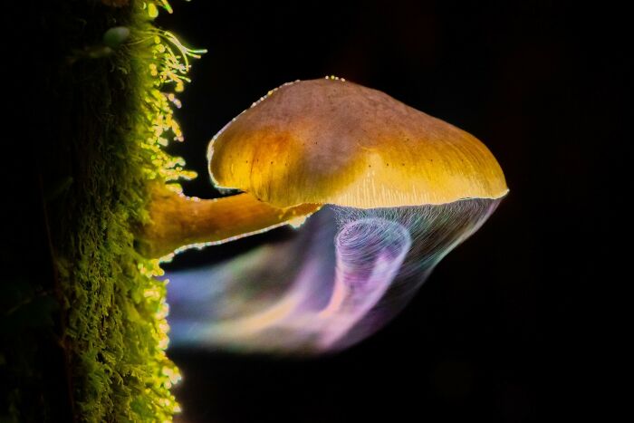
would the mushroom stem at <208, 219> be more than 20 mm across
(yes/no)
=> No.
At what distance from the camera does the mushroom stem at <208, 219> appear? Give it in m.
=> Close to 0.107 m.
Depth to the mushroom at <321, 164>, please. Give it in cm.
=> 8.9 cm or so.
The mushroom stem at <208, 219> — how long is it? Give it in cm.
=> It's 2.9 cm long.
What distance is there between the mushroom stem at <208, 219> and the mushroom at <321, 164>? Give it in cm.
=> It comes to 2.7 cm.
